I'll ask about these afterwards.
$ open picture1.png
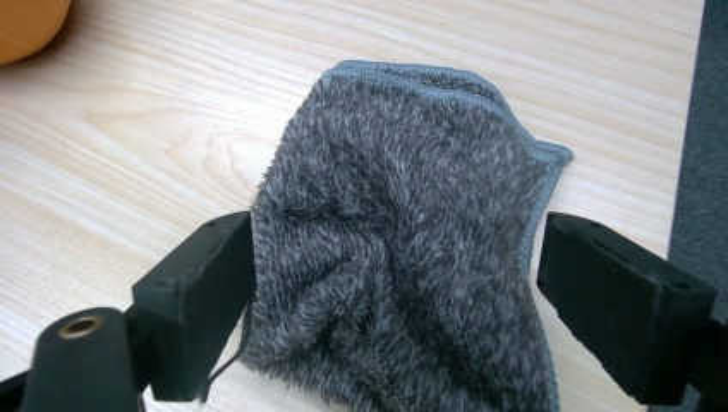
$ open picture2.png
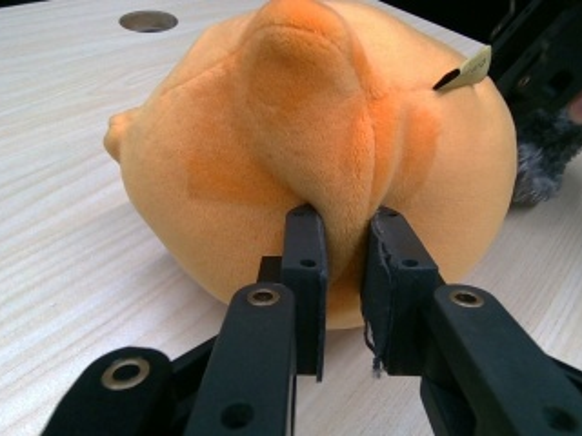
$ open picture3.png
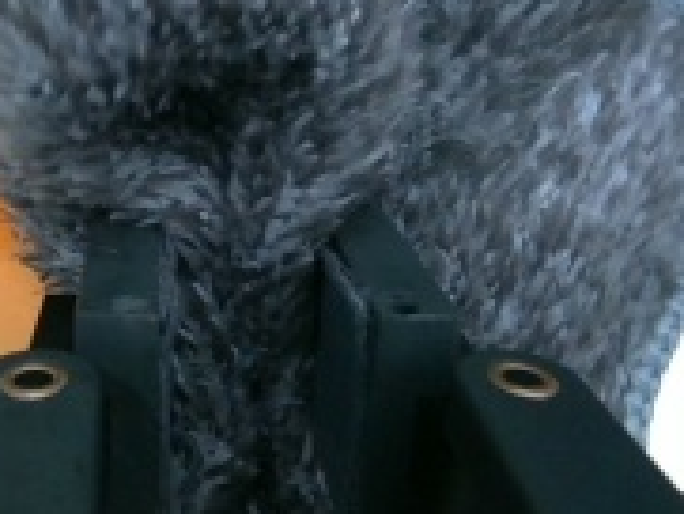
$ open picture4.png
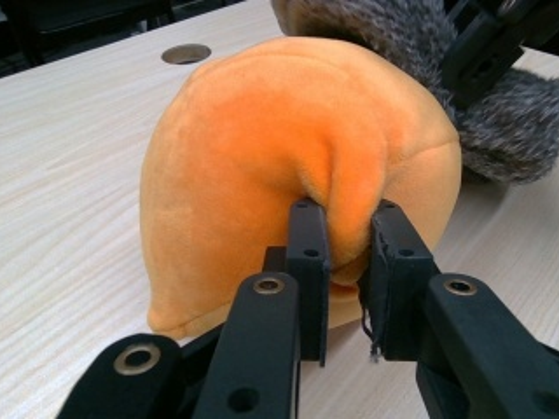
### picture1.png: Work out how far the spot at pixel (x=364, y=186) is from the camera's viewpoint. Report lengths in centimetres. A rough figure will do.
The camera is 15 centimetres from the spot at pixel (x=364, y=186).

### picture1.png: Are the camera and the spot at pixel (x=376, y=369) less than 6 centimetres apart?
No

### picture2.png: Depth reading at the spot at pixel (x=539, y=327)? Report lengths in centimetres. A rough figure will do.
About 18 centimetres from the camera.

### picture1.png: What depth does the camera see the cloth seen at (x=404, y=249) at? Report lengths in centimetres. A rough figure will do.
The camera is 14 centimetres from the cloth seen at (x=404, y=249).

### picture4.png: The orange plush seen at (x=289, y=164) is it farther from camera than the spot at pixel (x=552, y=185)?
No

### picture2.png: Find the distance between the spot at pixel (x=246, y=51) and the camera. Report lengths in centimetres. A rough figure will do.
Estimated at 9 centimetres.

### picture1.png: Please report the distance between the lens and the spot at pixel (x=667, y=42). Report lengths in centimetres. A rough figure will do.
22 centimetres.

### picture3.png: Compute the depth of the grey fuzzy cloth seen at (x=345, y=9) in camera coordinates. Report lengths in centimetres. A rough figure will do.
Approximately 8 centimetres.

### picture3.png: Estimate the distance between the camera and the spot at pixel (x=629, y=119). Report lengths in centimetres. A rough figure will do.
The depth is 10 centimetres.

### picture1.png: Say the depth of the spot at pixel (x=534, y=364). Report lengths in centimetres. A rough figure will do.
Estimated at 12 centimetres.

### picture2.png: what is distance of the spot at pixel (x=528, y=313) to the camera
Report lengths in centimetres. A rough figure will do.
The camera is 18 centimetres from the spot at pixel (x=528, y=313).

